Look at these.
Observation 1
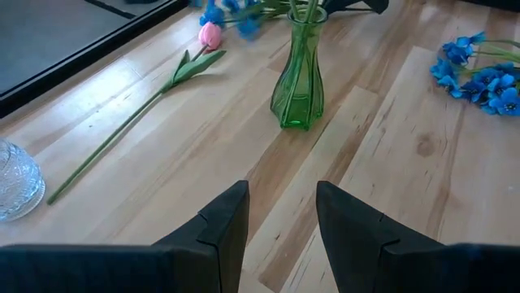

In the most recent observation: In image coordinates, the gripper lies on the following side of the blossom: left.
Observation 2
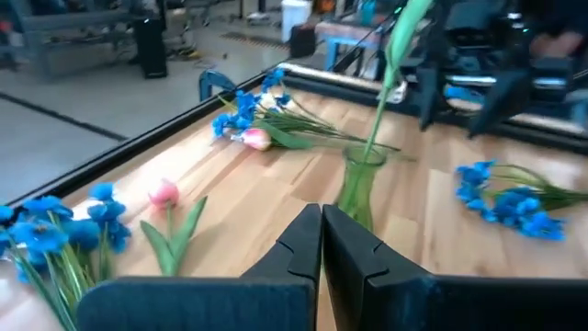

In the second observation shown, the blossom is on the left.
